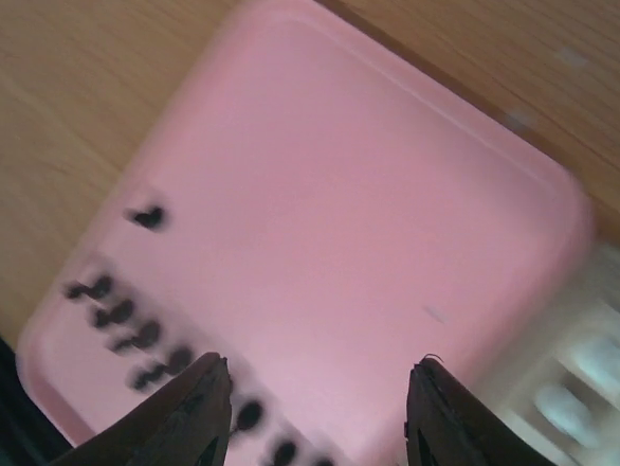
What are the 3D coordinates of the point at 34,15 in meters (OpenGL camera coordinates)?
(-0.195, 0.154, -0.294)

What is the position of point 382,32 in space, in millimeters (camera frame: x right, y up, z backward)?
(40, 110, -226)

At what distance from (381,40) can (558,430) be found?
211mm

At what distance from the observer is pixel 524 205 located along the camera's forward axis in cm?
20.2

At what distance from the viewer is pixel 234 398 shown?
0.813 ft

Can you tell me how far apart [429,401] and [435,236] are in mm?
146

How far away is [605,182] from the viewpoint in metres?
0.195

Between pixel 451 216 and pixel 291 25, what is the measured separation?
14.1 centimetres

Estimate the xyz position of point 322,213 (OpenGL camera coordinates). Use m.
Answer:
(0.007, 0.011, -0.233)

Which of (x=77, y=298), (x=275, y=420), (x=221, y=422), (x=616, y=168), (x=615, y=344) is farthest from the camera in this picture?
(x=77, y=298)

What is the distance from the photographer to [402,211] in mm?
220

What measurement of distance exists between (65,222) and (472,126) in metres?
0.267

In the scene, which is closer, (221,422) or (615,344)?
(221,422)

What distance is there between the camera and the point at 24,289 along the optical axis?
0.970 ft

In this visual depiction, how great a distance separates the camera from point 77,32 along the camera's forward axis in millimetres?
284

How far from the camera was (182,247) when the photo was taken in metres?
0.258

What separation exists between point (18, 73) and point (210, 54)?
154 mm

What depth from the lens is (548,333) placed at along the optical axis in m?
0.181

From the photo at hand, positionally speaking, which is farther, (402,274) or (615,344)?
(402,274)

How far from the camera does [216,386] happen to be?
84mm

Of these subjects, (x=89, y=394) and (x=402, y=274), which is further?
(x=89, y=394)

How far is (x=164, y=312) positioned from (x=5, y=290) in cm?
13.5

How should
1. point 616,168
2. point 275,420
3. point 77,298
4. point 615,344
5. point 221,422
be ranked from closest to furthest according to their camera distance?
point 221,422 < point 615,344 < point 616,168 < point 275,420 < point 77,298
